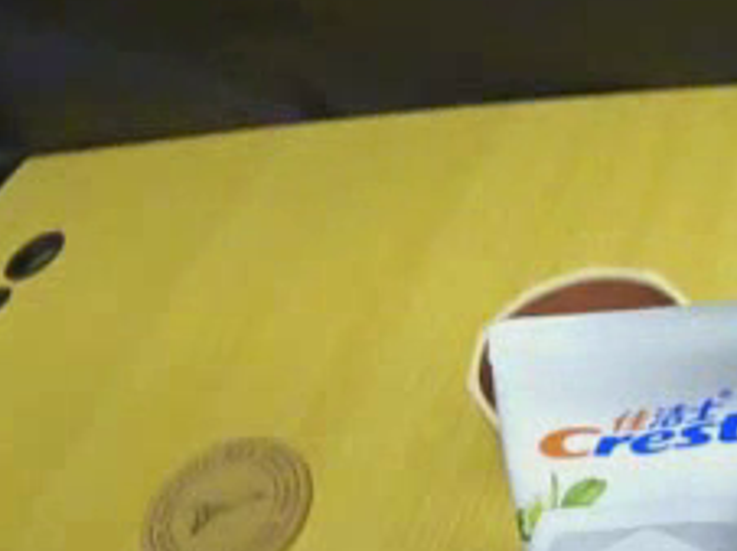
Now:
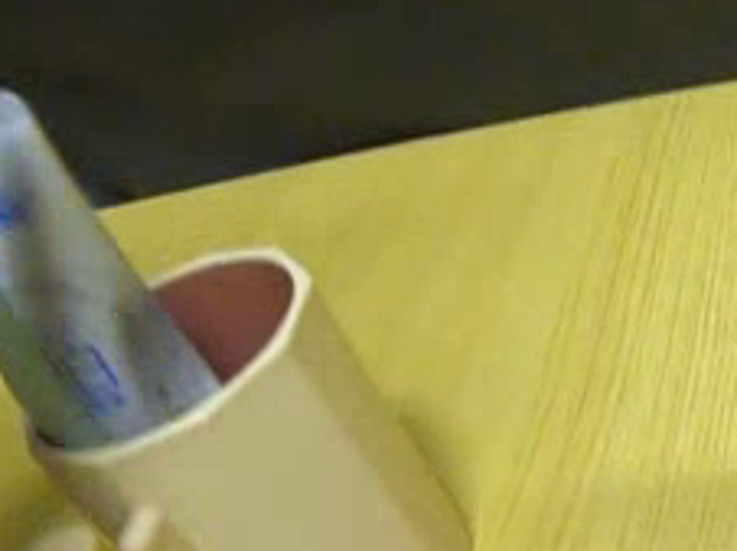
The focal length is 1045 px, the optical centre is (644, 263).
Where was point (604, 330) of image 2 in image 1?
out of view
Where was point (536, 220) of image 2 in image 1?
out of view
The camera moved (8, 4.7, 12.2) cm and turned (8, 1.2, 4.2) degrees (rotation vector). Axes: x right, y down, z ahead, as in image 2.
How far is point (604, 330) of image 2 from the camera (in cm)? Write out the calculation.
Same point in image 1: out of view, so can't triangulate
Estimated depth ~ 32.9 cm
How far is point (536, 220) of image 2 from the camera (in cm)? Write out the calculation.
Same point in image 1: out of view, so can't triangulate
Estimated depth ~ 40.3 cm
